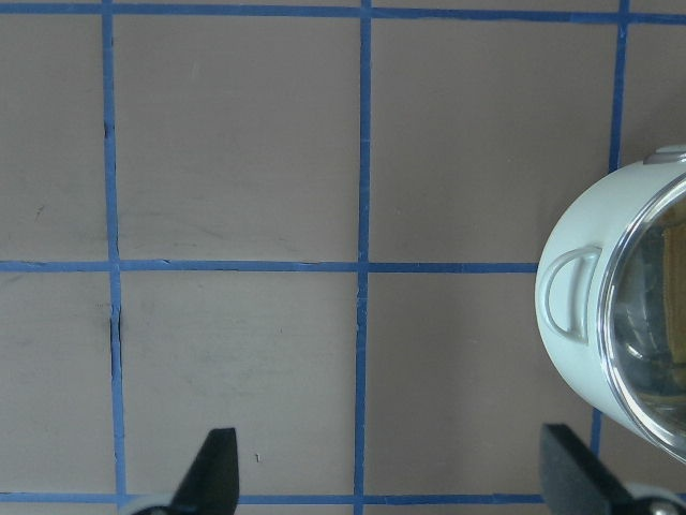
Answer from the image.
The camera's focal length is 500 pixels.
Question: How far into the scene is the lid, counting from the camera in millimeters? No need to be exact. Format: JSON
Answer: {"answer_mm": 456}

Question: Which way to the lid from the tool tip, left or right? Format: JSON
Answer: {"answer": "right"}

